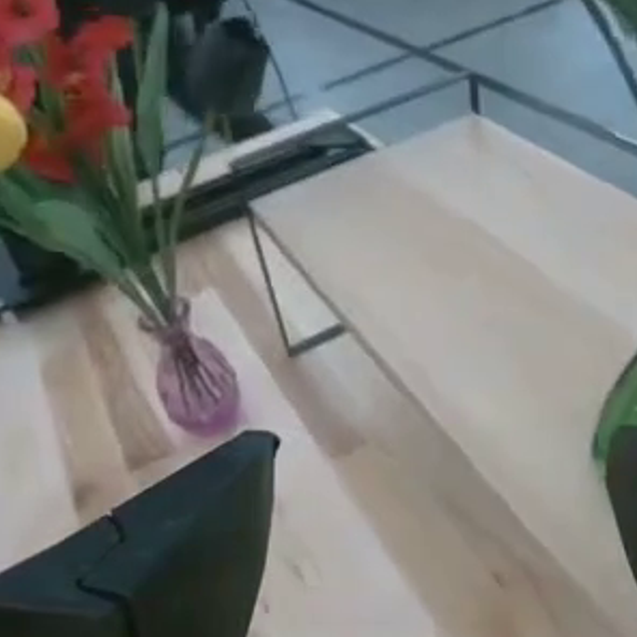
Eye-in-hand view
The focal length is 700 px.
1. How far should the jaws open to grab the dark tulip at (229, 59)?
I'd estimate 0.034 m.
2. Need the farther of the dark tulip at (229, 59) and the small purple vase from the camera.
That's the small purple vase.
